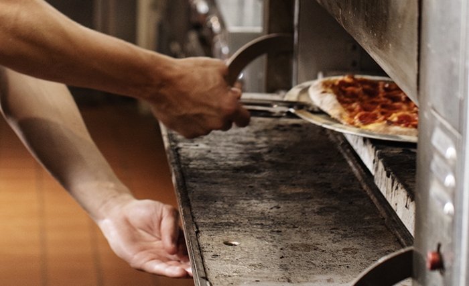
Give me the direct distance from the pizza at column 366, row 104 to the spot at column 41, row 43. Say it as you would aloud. Sixty-eight centimetres.
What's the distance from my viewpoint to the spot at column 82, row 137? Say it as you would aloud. One hundred fifty-four centimetres.
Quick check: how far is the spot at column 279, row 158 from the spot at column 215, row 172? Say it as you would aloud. Thirteen centimetres.
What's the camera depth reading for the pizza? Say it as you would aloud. One hundred sixty-seven centimetres.
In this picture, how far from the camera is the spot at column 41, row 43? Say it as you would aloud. One hundred twenty-four centimetres.
